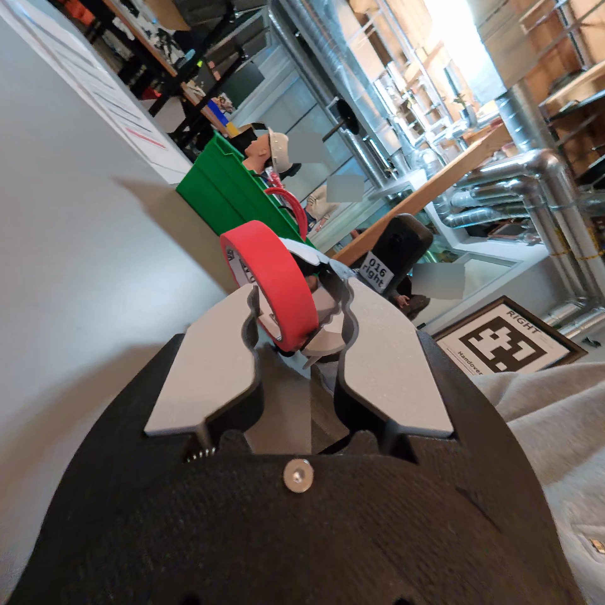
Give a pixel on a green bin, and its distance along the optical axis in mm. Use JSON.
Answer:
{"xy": [225, 196], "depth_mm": 381}

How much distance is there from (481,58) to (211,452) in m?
2.992

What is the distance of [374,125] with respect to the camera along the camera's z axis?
4.596 metres

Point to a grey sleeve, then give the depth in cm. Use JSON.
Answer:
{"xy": [540, 426], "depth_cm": 27.3}

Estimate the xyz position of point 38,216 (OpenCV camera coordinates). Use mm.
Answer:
(-163, -53, 157)

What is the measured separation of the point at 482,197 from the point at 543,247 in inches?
33.92

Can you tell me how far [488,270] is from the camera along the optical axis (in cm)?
324.8

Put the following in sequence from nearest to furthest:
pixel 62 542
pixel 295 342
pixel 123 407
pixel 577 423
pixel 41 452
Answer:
pixel 62 542, pixel 123 407, pixel 41 452, pixel 295 342, pixel 577 423

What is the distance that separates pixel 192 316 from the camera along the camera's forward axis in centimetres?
21.9

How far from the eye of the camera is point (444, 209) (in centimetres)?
372.5

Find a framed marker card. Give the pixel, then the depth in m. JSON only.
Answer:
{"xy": [504, 344], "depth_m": 0.742}

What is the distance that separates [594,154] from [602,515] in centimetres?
381.6

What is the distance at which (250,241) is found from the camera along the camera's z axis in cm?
15.1

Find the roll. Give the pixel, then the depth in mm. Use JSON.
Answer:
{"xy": [278, 288], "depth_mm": 145}

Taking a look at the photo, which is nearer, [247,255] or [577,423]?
[247,255]

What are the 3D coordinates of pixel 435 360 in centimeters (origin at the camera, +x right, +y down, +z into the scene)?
(4.2, 1.8, 8.0)

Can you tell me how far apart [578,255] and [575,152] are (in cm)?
117.5

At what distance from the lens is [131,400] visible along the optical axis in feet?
0.224

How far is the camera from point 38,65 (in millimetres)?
279

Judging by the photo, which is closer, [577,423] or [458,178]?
[577,423]

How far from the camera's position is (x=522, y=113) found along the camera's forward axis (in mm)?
2021
